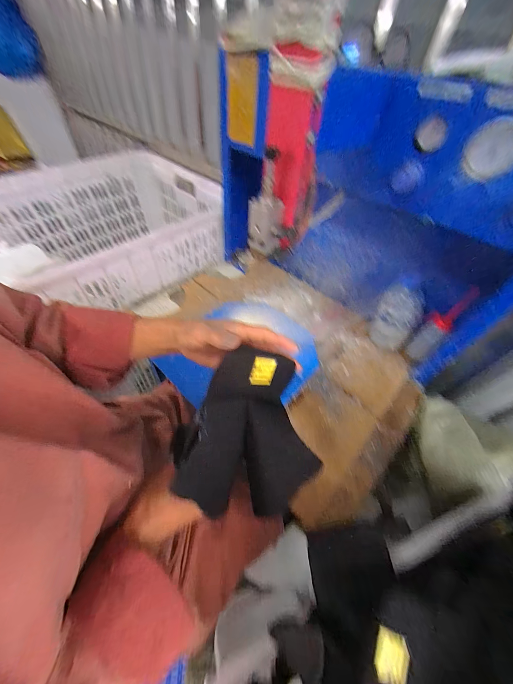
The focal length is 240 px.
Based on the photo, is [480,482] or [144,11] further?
[144,11]

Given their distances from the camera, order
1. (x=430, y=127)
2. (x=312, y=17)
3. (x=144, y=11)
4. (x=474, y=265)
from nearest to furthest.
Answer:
(x=312, y=17) → (x=430, y=127) → (x=474, y=265) → (x=144, y=11)

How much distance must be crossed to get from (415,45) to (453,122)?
0.855 ft

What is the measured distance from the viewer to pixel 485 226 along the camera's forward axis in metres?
0.390

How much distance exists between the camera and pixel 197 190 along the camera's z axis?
0.837 meters

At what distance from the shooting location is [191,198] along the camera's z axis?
86.8cm

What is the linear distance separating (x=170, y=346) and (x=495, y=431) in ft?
2.502

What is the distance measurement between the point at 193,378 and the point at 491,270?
57.2 cm

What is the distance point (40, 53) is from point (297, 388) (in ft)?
6.313

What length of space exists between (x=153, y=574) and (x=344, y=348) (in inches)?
20.25

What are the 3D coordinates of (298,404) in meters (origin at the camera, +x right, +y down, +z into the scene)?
(0.084, 0.126, 0.485)

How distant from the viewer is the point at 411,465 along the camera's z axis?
46.2 centimetres

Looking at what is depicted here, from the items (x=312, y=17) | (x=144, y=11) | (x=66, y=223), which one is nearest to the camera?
(x=312, y=17)

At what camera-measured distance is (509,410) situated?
0.558m

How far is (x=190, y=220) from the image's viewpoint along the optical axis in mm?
714

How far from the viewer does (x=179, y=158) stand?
0.855 meters

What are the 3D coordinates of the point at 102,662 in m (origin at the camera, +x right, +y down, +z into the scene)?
(-0.136, 0.284, 0.215)

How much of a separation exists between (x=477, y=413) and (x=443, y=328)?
0.276m

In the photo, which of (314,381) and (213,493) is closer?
(213,493)

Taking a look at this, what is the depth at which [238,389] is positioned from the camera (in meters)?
0.294

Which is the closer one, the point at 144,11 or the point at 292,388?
the point at 292,388

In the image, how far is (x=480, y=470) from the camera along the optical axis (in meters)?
0.440

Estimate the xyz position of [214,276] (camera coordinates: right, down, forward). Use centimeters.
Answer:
(-12.7, -20.0, 73.7)
